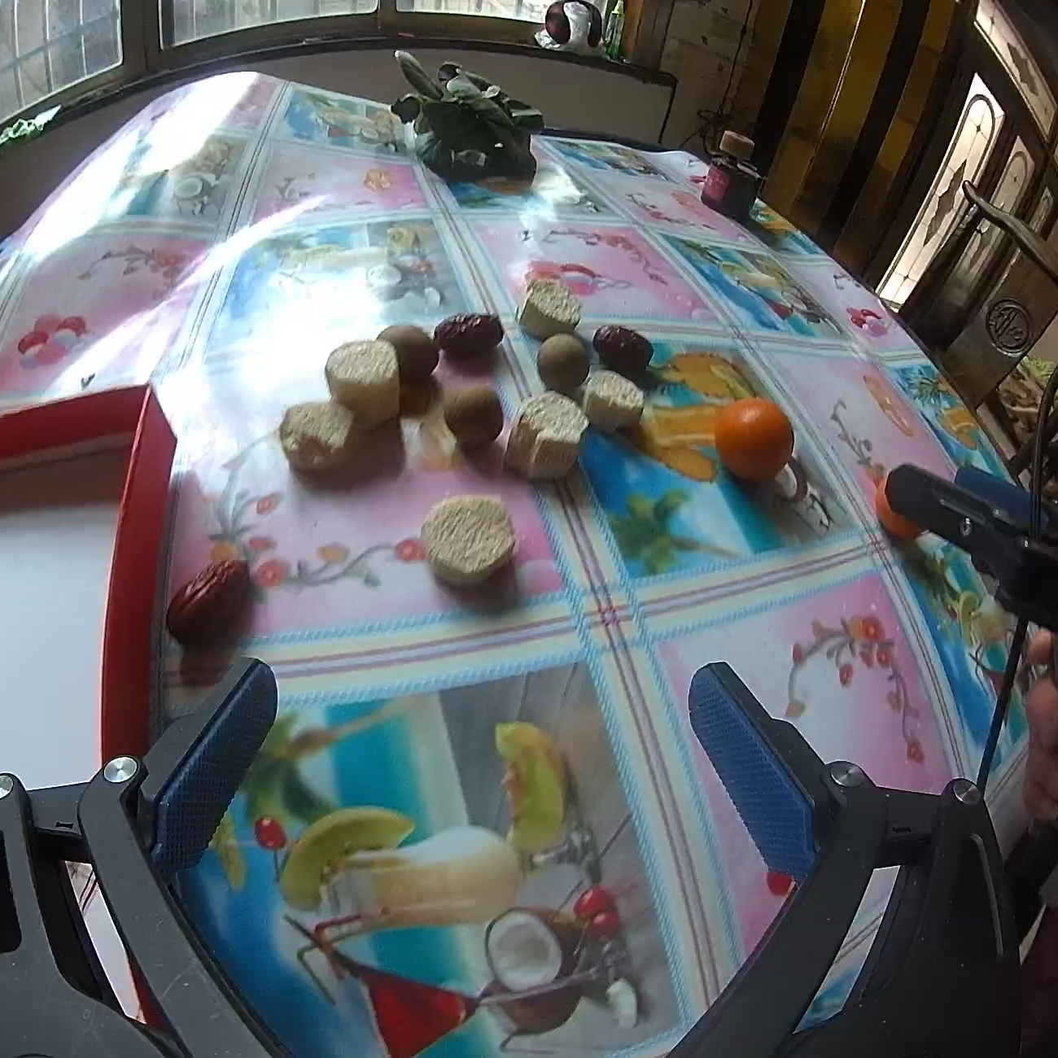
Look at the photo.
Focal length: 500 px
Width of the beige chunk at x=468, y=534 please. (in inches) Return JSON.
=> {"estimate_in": 1.0}
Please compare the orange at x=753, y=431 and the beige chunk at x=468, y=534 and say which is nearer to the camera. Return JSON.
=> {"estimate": "beige chunk"}
